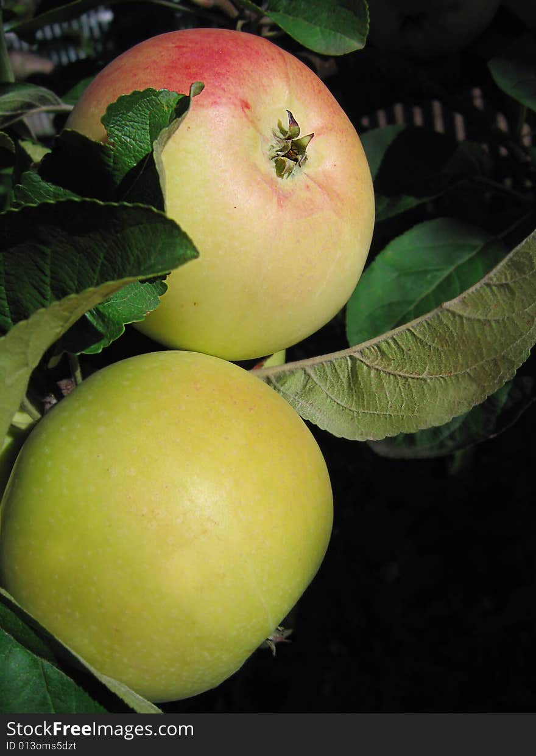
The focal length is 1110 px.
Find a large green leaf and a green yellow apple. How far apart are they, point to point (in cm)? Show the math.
Large green leaf: pixel (418, 275), depth ≈ 33.3 cm
Green yellow apple: pixel (248, 190), depth ≈ 24.0 cm
Difference in the image plane ≈ 5.0 cm
Depth difference = 33.3 − 24.0 = 9.3 cm
Distance = √(difference in the image plane² + depth difference²) = √(5.0² + 9.3²) = 10.6 cm
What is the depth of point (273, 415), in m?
0.25
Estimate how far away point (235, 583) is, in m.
0.23
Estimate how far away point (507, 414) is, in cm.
31.2
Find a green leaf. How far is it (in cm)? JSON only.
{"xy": [120, 149], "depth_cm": 23.2}
